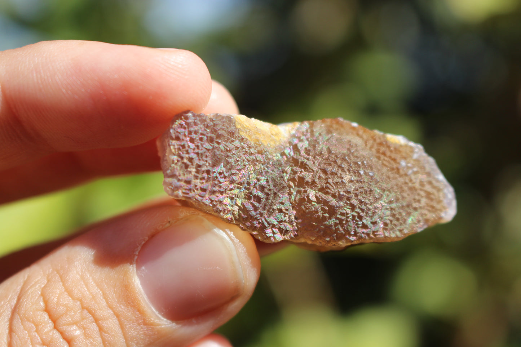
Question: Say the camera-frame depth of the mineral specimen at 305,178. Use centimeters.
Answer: That's 7.1 centimeters.

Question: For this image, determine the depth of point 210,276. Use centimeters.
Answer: 6.7 centimeters, roughly.

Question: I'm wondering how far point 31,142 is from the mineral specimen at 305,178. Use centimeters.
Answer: 4.1 centimeters or so.

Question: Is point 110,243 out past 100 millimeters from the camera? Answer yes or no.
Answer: No.

